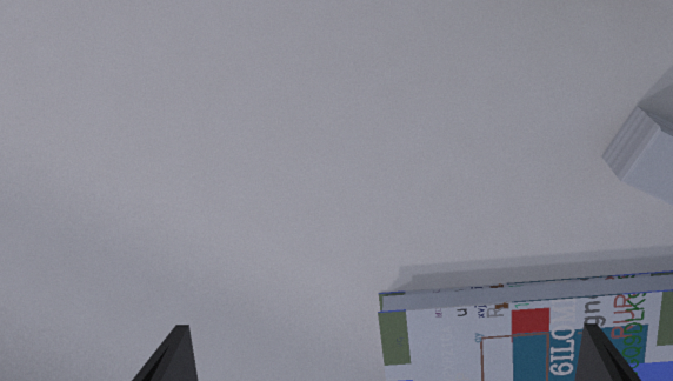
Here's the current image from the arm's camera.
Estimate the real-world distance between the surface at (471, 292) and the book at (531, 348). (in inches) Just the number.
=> 1.5
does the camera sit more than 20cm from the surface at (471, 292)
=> Yes.
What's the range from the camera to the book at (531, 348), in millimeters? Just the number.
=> 273
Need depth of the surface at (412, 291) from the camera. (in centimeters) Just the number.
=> 28.0
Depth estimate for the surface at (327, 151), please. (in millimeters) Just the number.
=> 251
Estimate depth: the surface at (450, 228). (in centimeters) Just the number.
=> 26.3
